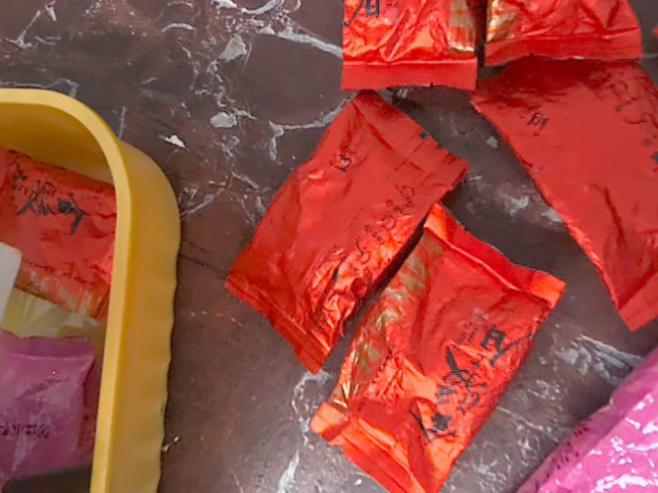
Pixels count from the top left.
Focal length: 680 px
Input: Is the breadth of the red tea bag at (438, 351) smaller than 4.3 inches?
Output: yes
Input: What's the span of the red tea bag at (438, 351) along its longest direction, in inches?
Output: 3.7 inches
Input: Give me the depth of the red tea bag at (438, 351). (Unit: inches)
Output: 9.7 inches
